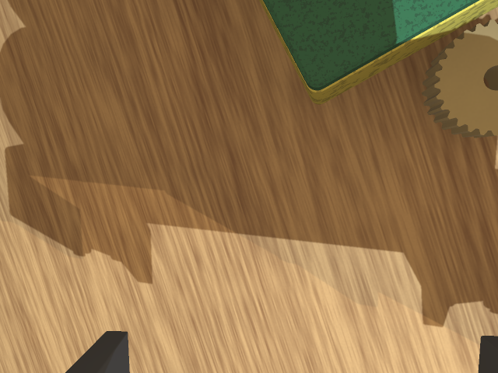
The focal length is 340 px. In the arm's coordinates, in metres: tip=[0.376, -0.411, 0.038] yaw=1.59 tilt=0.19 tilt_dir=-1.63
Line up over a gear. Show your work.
Gear: at (466, 83)
Spot straight below the gripper: (307, 309)
Offset right in the picture: about 0.042 m
Offset up in the picture: about 0.073 m
Picture right, in the arm's axes = (cos(yaw), sin(yaw)) = (cos(1.59), sin(1.59)) = (-0.019, 1.000)
Picture up, in the arm's axes = (-sin(yaw), cos(yaw)) = (-1.000, -0.019)
Move = offset right * picture right + offset up * picture up = 0.042 * (-0.019, 1.000) + 0.073 * (-1.000, -0.019) = (-0.074, 0.041) m
New position = tip + move = (0.376, -0.411) + (-0.074, 0.041) = (0.302, -0.370) m
Distance to move = sqrt((-0.074)^2 + 0.041^2) = 0.085 m
Lined up before moving (within 0.02 m)? 0.085 >= 0.02, so no
